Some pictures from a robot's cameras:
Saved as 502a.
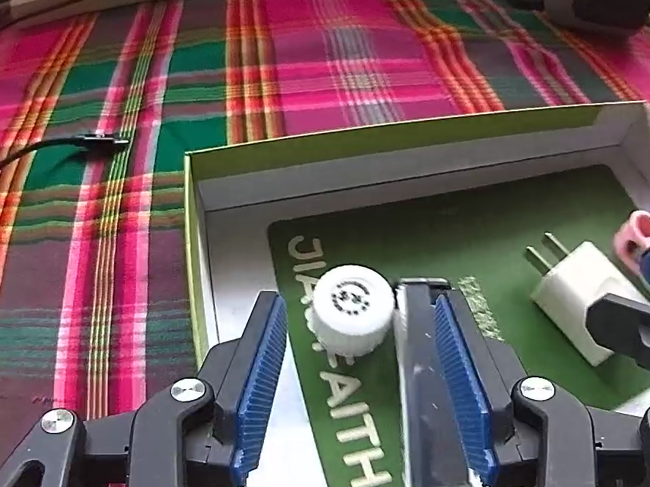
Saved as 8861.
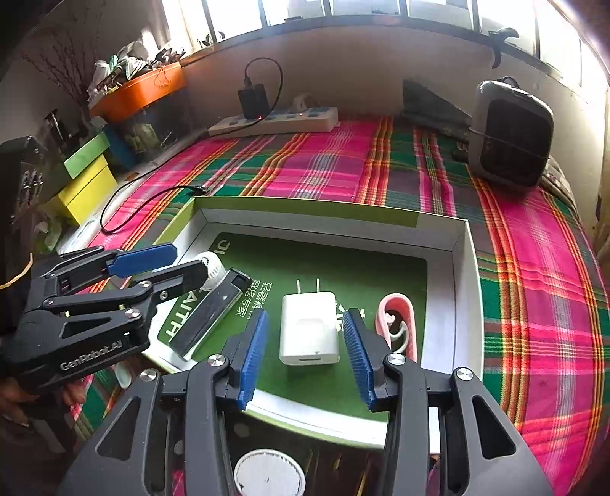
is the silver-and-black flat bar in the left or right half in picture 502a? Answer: Right.
